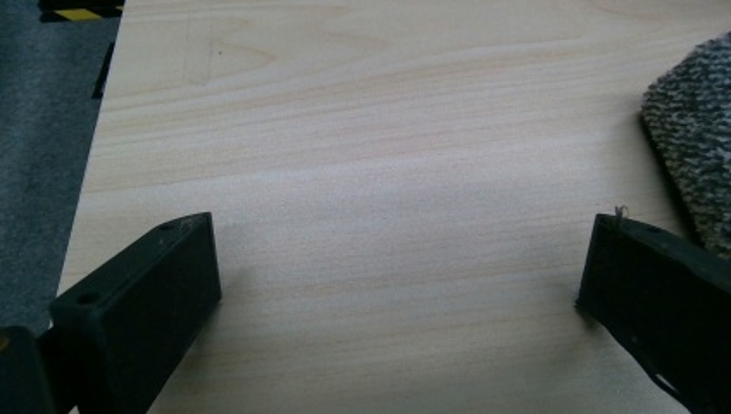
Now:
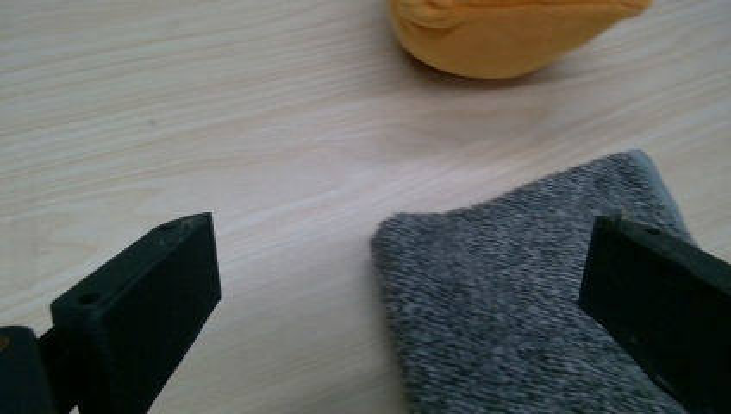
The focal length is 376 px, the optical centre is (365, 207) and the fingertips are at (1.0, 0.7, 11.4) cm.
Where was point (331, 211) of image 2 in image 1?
[573, 60]
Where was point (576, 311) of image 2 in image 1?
out of view
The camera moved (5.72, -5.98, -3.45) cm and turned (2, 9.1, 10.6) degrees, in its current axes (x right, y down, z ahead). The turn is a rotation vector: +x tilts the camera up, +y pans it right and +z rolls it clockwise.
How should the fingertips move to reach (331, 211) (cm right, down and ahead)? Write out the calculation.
Match in image 1: (573, 60)
Lens distortion: small
Without the rotation = (573, 60) rotated by (-2, -9.1, -10.6) degrees = (473, 56)
Shift in y = 56 − 211 = -155 px
Pixels from centre = 56 − 207 = -151 px
Depth = (focal length × move down − pixels from centre × move ahead) / shift = (376 × (-5.98) − (-151) × (-3.45)) / (-155) = (-2248.48 − 520.95) / (-155) = -2769.43 / (-155) = 17.9 cm
Right of the camera = (x − centre x) × depth / focal length = (331 − 365) × 17.9 / 376 = -1.6 cm
Down from the camera = (y − centre y) × depth / focal length = (211 − 207) × 17.9 / 376 = 0.2 cm
Offset = (right, down, depth) − fingertips = (-1.6, 0.2, 17.9) − (1.0, 0.7, 11.4) = (-2.6, -0.5, 6.5) cm
Is that point where the fingertips would close? no
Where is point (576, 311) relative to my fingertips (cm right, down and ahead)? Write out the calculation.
Match in image 1: out of view, so can't triangulate
Estimated depth ≈ 15.1 cm
Right of the camera = (x − centre x) × depth / focal length = (576 − 365) × 15.1 / 376 = 8.5 cm
Down from the camera = (y − centre y) × depth / focal length = (311 − 207) × 15.1 / 376 = 4.2 cm
Offset = (right, down, depth) − fingertips = (8.5, 4.2, 15.1) − (1.0, 0.7, 11.4) = (7.5, 3.5, 3.7) cm
Is that point where the fingertips would close? no
